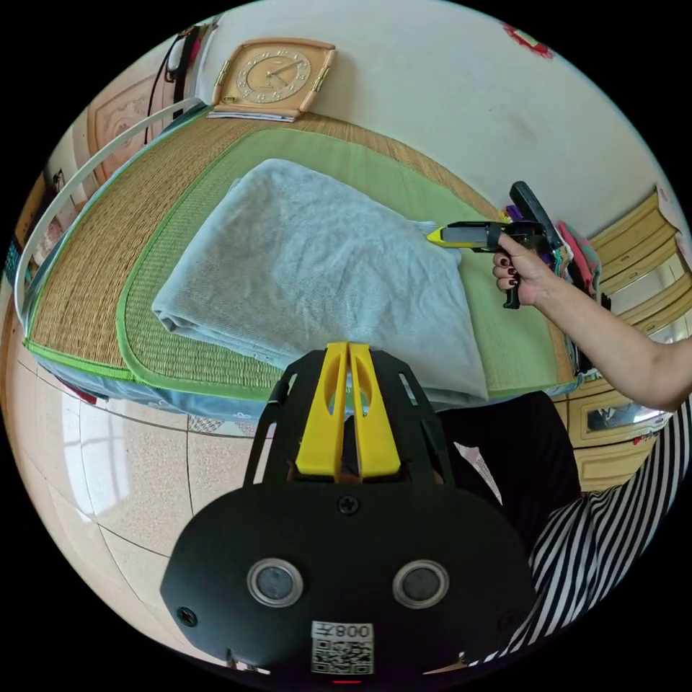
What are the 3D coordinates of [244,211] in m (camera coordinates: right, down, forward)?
(-0.175, -0.236, 0.261)

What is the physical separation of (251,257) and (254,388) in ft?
0.632

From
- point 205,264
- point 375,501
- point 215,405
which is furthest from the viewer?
point 215,405

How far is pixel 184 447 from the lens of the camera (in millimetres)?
807

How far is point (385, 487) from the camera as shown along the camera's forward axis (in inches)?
2.03

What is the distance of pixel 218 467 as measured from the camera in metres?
0.863

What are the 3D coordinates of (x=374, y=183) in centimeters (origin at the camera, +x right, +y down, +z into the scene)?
(9.2, -62.4, 58.4)

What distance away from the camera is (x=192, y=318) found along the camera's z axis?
0.197m

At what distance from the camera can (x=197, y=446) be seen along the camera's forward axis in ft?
2.755

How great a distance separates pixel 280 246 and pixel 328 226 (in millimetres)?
94

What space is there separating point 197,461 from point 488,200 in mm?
2488

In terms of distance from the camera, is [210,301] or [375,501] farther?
[210,301]

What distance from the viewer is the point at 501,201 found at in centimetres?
96.0

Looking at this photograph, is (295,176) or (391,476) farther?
(295,176)

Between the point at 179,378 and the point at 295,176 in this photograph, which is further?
the point at 295,176

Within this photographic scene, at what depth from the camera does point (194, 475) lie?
787mm

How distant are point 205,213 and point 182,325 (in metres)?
0.307

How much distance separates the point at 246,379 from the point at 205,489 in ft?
3.568

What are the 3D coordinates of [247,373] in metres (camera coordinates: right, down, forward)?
(-0.150, 0.030, 0.275)

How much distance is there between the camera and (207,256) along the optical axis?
0.216 metres

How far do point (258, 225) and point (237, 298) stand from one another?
14.2 centimetres

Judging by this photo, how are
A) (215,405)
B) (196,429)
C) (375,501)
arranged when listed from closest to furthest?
(375,501) < (215,405) < (196,429)

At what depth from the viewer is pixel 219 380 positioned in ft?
0.842
